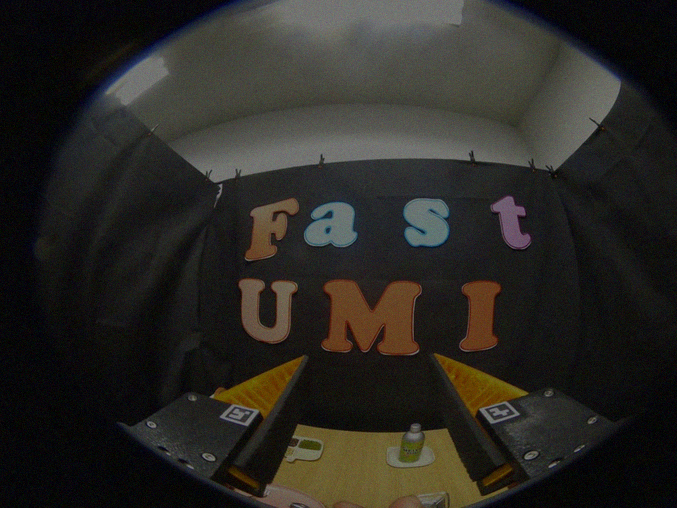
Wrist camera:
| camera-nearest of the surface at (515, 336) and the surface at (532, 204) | surface at (515, 336) |
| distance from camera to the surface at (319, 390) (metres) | 0.74 |
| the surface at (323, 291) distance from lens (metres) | 0.86 |
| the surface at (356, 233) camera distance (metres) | 0.90 |
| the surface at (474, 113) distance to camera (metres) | 1.53 |
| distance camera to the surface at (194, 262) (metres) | 0.99 |
